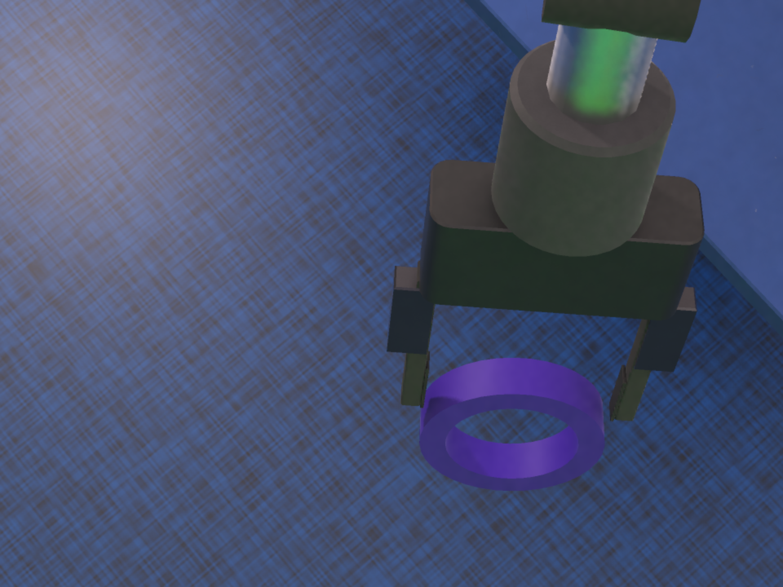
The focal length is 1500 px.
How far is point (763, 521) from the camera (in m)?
1.66
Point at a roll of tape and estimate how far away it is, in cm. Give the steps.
Position in the image: (510, 392)
Edges: (420, 424), (603, 424)
Size in pixels = 603 − 420 = 183 px
Physical size ≈ 10.2 cm
Depth = focal length × physical size / size in pixels = 1500 × 10.2 / 183 = 83.6 cm
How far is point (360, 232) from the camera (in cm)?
174.4
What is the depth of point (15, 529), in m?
1.66
